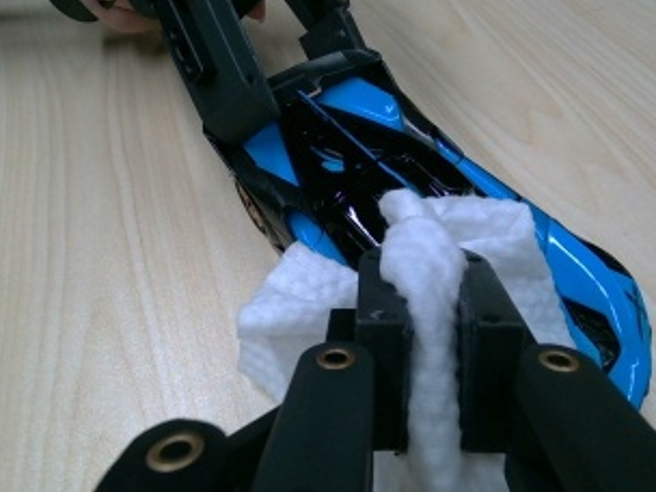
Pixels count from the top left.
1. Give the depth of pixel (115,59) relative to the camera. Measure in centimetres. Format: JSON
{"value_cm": 24.5}
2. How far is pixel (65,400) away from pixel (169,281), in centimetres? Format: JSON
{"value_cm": 4.3}
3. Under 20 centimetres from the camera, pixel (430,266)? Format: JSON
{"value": true}
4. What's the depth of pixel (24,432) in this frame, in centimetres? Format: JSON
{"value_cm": 13.2}
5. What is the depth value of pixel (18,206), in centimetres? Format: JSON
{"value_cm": 18.5}
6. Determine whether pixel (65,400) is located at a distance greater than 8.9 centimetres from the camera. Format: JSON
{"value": true}
